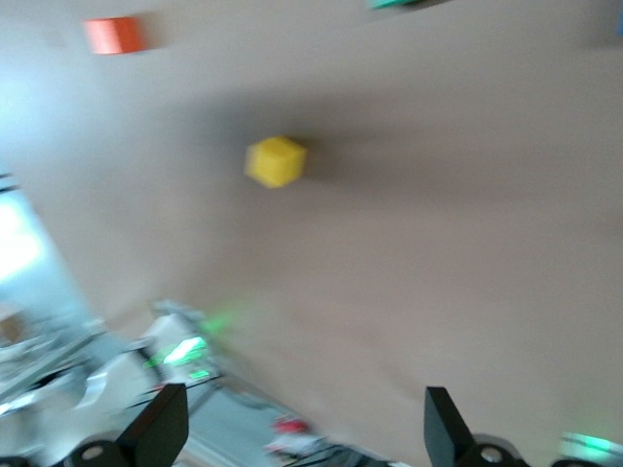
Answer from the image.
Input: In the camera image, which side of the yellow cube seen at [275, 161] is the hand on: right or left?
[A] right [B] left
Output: A
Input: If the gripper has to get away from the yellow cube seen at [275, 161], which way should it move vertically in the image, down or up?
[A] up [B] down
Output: B
